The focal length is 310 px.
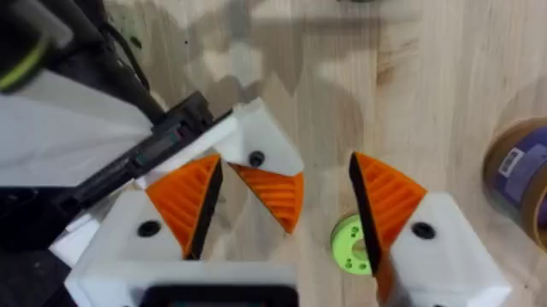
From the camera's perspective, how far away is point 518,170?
0.329 m

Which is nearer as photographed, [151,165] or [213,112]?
[151,165]

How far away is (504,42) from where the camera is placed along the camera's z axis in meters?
0.343

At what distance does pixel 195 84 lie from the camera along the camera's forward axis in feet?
1.171

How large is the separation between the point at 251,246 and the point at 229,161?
0.270m

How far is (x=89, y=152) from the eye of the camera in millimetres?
154

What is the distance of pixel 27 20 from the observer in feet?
0.258

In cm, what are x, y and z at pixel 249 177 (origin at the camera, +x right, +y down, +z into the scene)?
(-1.9, 2.0, 21.3)

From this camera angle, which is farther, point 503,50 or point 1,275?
point 1,275

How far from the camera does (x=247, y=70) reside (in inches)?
13.84

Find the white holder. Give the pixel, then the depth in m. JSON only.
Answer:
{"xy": [248, 140], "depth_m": 0.189}

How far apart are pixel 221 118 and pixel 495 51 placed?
0.332 meters

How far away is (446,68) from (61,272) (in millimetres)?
1792

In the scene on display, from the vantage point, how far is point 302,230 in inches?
16.69

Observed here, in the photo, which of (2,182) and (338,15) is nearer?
(2,182)

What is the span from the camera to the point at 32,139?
12.3 cm

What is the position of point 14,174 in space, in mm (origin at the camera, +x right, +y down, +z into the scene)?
(-113, 11, 134)

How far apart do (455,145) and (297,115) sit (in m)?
0.198
